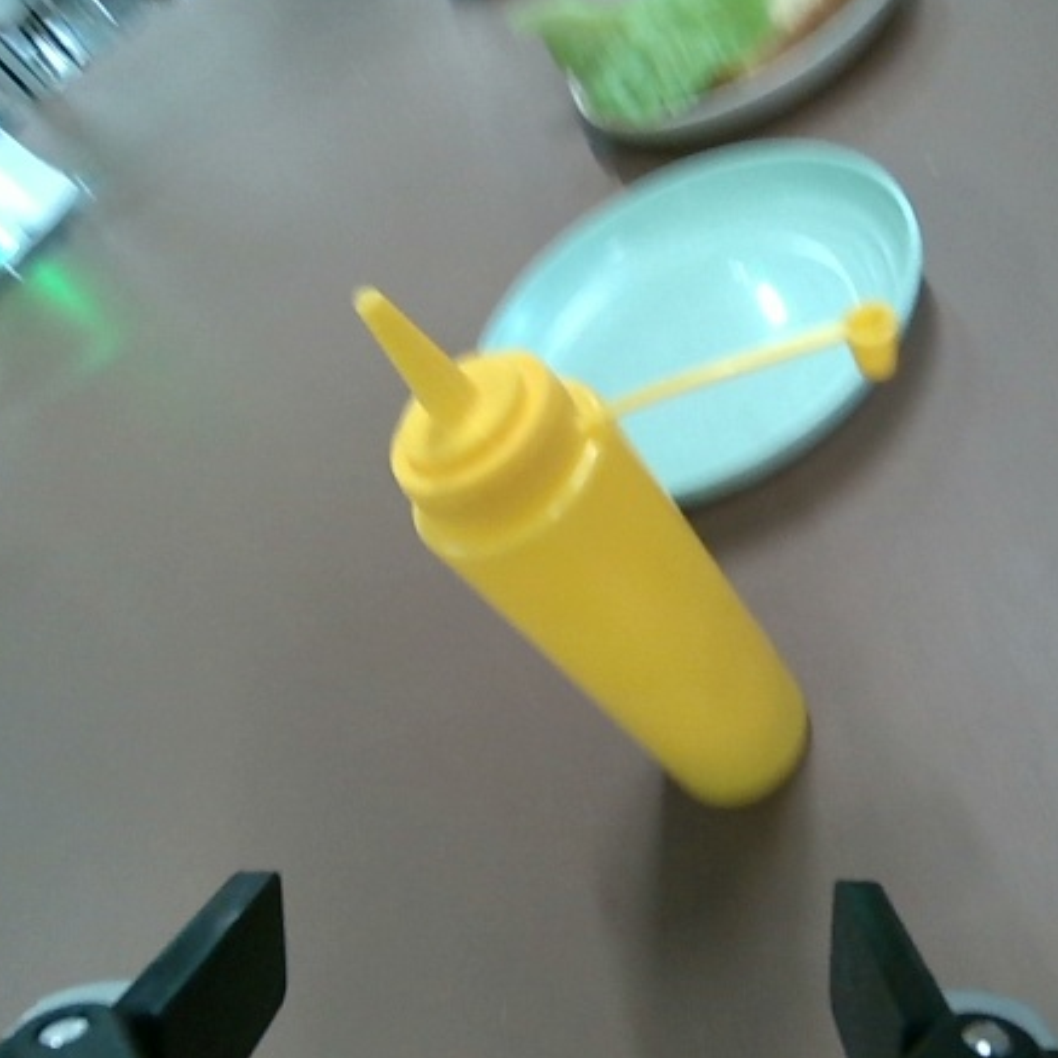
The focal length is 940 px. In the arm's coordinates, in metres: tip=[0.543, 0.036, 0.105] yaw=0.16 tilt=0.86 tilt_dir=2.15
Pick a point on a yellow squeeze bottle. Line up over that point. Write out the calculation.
Yellow squeeze bottle: at (529, 487)
Spot straight below the gripper: (765, 1011)
Offset right in the picture ≈ 0.009 m (as if seen from straight overhead; perspective puts the point's pixel left of the landing spot)
Offset up in the picture ≈ 0.065 m
Picture right, in the arm's axes = (cos(yaw), sin(yaw)) = (cos(0.16), sin(0.16)) = (0.987, 0.159)
Picture up, in the arm's axes = (-sin(yaw), cos(yaw)) = (-0.159, 0.987)
Move = offset right · picture right + offset up · picture up = 0.009 · (0.987, 0.159) + 0.065 · (-0.159, 0.987) = (-0.001, 0.066) m
Goal = tip + move = (0.543, 0.036) + (-0.001, 0.066) = (0.542, 0.102) m
Distance to move = √((-0.001)² + 0.066²) = 0.066 m
Lined up to begin with (within 0.02 m)? 0.066 ≥ 0.02, so no
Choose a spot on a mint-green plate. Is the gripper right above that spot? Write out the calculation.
Mint-green plate: at (749, 245)
Spot straight below the gripper: (765, 1011)
Offset right in the picture ≈ 0.028 m
Offset up in the picture ≈ 0.313 m
Picture right, in the arm's axes = (cos(yaw), sin(yaw)) = (cos(0.16), sin(0.16)) = (0.987, 0.159)
Picture up, in the arm's axes = (-sin(yaw), cos(yaw)) = (-0.159, 0.987)
Move = offset right · picture right + offset up · picture up = 0.028 · (0.987, 0.159) + 0.313 · (-0.159, 0.987) = (-0.022, 0.313) m
Goal = tip + move = (0.543, 0.036) + (-0.022, 0.313) = (0.521, 0.349) m
Distance to move = √((-0.022)² + 0.313²) = 0.314 m
Lined up (within 0.02 m)? 0.314 ≥ 0.02, so no
